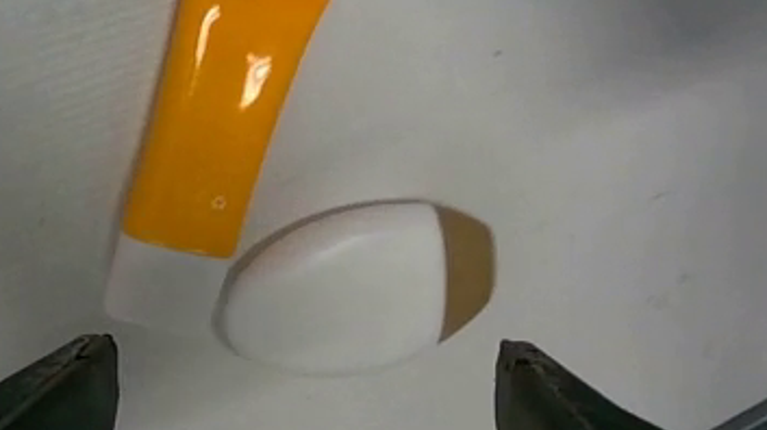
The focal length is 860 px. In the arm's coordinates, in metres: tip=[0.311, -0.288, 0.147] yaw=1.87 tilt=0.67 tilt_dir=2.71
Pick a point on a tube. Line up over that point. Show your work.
Tube: at (250, 7)
Spot straight below the gripper: (118, 164)
Error right in the picture ~ 0.040 m
Error up in the picture ~ 0.045 m
Picture right, in the arm's axes = (cos(yaw), sin(yaw)) = (cos(1.87), sin(1.87)) = (-0.295, 0.956)
Picture up, in the arm's axes = (-sin(yaw), cos(yaw)) = (-0.956, -0.295)
Move = error right * picture right + error up * picture up = 0.040 * (-0.295, 0.956) + 0.045 * (-0.956, -0.295) = (-0.055, 0.025) m
New position = tip + move = (0.311, -0.288) + (-0.055, 0.025) = (0.256, -0.263) m
Distance to move = sqrt((-0.055)**2 + 0.025**2) = 0.060 m
Already lined up (within 0.02 m)? 0.060 >= 0.02, so no
